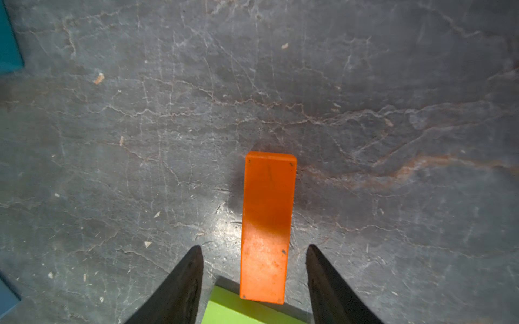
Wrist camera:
(1) How much farther forward along the approach axis is the orange block at (x=269, y=168) than the fingertips?
A) 1.3 cm
B) 2.4 cm
Solution: B
(2) How far apart sideways are the gripper tips and the orange block at (x=269, y=168), and in what direction?
Solution: right: 0.7 cm
(3) How far is the green block at (x=229, y=309) from where the fingertips are?
A) 5.6 cm
B) 2.7 cm
C) 11.8 cm
Solution: A
(4) What's the end-effector-frame vertical offset between the gripper's line and the orange block at (x=269, y=168)?
A) up: 3.8 cm
B) down: 3.8 cm
Solution: A
